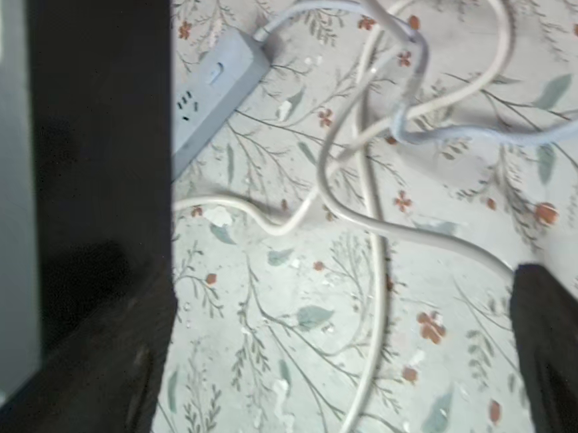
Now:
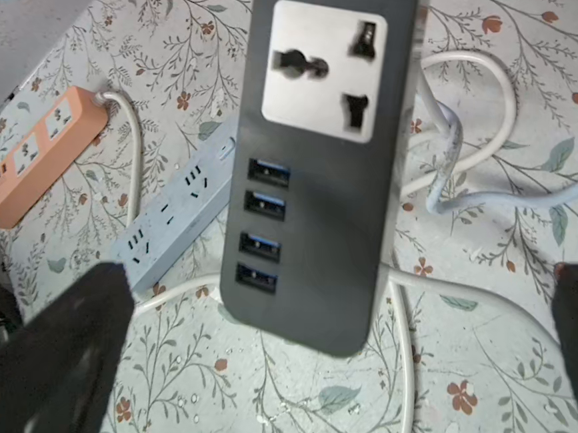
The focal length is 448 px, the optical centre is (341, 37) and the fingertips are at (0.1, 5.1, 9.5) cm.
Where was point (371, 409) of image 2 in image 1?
[344, 330]
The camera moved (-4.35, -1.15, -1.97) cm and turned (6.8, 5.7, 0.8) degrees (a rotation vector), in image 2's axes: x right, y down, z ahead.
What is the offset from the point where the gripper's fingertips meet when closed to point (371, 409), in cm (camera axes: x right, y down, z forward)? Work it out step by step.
Match in image 1: (344, 330)
Lens distortion: small
Corrected for the turn = (344, 330) rotated by (-6.8, -5.7, -0.8) degrees = (302, 414)
Disparity in x = 302 - 371 = -69 px
Pixels from centre = 302 - 341 = -39 px
Depth = (focal length × move right - pixels from centre × move ahead) / disparity = (448 × (-4.35) - (-39) × (-1.97)) / (-69) = (-1948.8 - 76.83) / (-69) = -2025.63 / (-69) = 29.4 cm
Right of the camera ≈ 2.0 cm
Down from the camera ≈ 22.8 cm
Offset = (right, down, depth) - fingertips = (2.0, 22.8, 29.4) - (0.1, 5.1, 9.5) = (1.9, 17.7, 19.9) cm
Between the fingers? no
